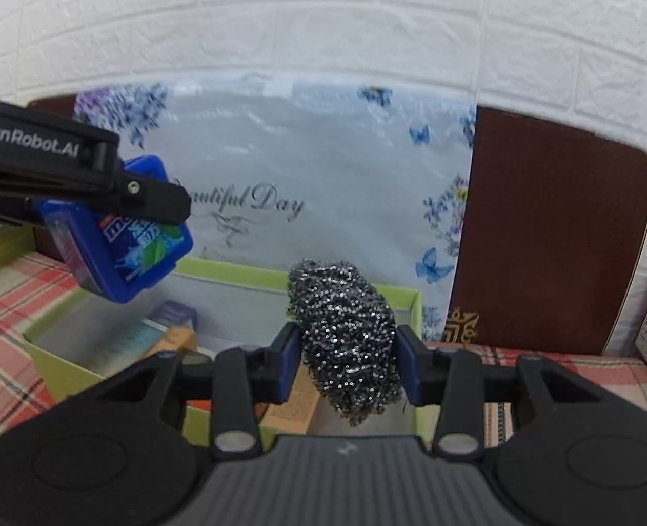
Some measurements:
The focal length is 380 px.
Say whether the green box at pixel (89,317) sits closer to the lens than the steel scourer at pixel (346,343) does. No
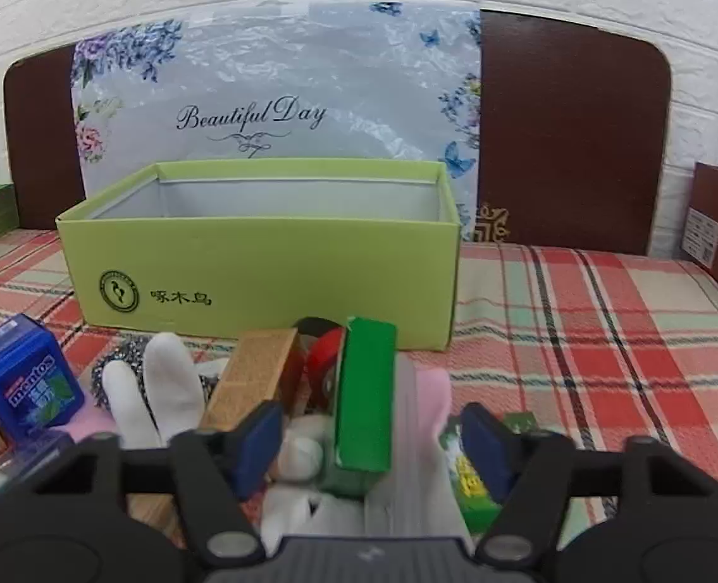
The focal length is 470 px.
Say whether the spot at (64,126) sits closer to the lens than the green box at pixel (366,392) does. No
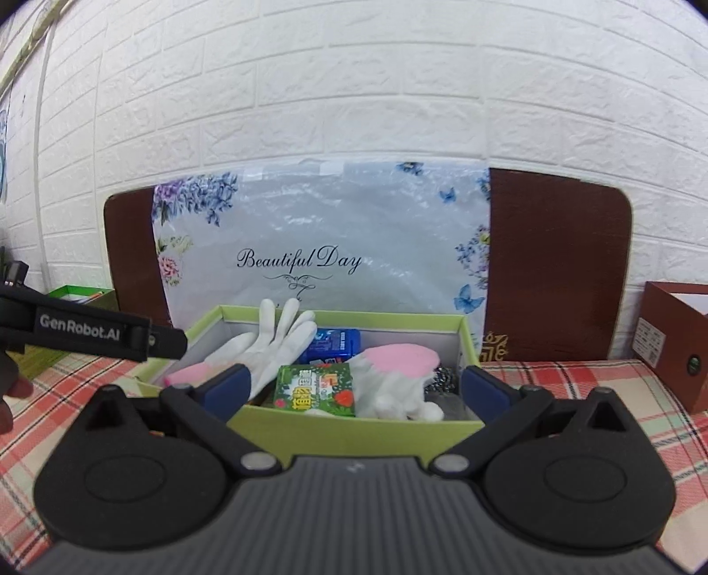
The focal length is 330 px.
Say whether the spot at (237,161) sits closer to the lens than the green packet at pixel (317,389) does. No
